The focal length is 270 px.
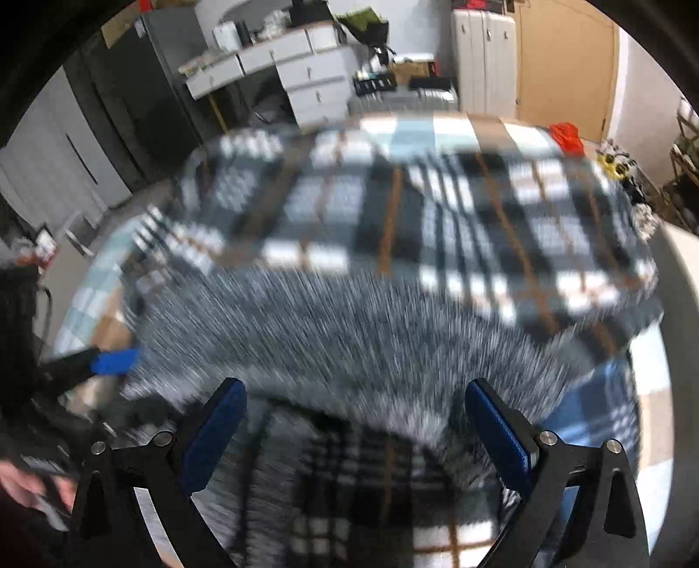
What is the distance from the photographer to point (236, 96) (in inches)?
49.58

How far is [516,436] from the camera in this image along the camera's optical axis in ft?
0.21

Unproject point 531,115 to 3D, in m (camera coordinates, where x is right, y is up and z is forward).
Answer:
(1.051, 1.151, 1.093)

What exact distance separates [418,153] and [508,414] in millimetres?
317

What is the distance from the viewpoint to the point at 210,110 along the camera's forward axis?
44.83 inches

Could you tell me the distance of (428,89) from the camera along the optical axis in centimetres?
74.2

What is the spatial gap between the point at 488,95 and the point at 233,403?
4.321 feet

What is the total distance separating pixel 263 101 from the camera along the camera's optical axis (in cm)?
116.0

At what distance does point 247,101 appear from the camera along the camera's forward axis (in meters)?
1.31

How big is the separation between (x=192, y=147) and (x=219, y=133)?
0.638 feet

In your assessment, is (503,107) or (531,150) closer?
(531,150)

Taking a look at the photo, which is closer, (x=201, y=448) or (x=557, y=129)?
(x=201, y=448)

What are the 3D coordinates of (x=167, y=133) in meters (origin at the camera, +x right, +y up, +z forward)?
(-1.210, 1.070, 1.124)

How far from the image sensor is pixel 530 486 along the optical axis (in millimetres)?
49

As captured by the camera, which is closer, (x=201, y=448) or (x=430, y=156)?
(x=201, y=448)

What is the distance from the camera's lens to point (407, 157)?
0.949 ft

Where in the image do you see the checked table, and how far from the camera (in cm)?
(454, 126), 33.6 cm

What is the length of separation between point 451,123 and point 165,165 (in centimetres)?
196.6
